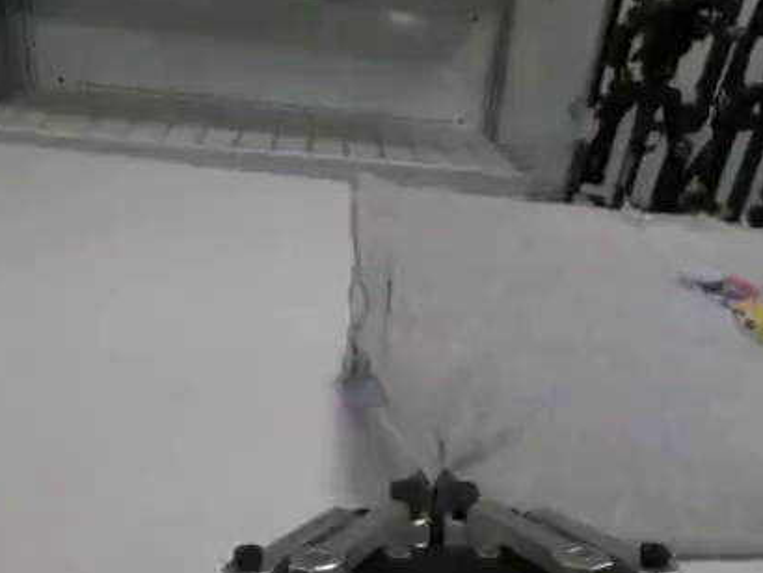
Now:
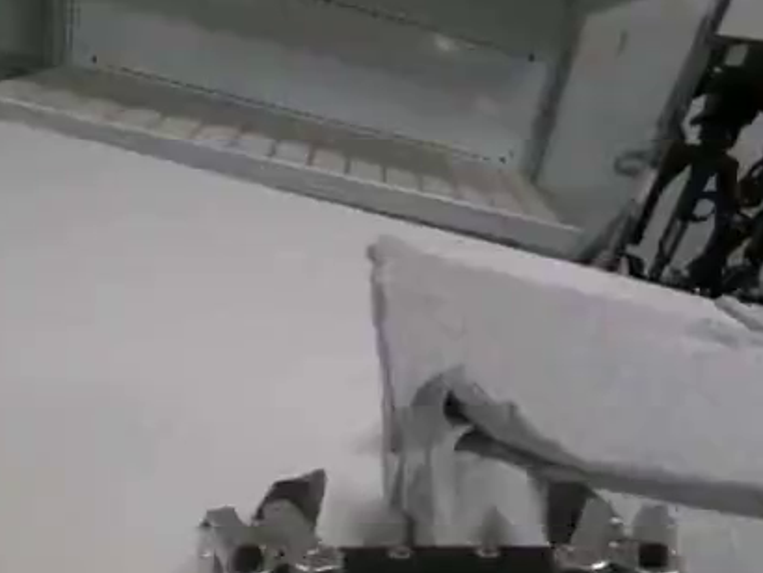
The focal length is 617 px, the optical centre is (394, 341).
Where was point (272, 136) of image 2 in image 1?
[238, 128]
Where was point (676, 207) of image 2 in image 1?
[629, 143]
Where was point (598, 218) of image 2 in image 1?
[553, 163]
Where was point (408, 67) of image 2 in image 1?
[358, 45]
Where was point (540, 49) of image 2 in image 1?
[482, 8]
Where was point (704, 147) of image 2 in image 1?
[646, 82]
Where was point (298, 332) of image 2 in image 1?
[265, 280]
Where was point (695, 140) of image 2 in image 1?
[638, 76]
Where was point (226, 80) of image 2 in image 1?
[187, 82]
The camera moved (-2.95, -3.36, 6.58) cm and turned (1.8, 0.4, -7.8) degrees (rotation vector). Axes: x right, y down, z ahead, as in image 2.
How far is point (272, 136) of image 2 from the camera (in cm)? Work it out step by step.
Same point in image 1: (238, 128)
Lens distortion: small
Corrected for the turn = (238, 128) rotated by (-1.8, -0.4, 7.8) degrees = (264, 130)
Disparity in x = 264 − 272 = -8 px, too small to triangulate
Estimated depth ≈ 99.6 cm
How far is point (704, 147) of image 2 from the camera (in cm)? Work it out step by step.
Same point in image 1: (646, 82)
Lens distortion: small
Corrected for the turn = (646, 82) rotated by (-1.8, -0.4, 7.8) degrees = (669, 141)
Disparity in x = 669 − 704 = -35 px
Pixels from centre = 669 − 394 = 275 px
Depth = (focal length × move right − pixels from centre × move ahead) ÷ disparity = (617 × (-2.95) − 275 × 6.58) ÷ (-35) = (-1820.15 − 1809.5) ÷ (-35) = -3629.65 ÷ (-35) = 103.7 cm
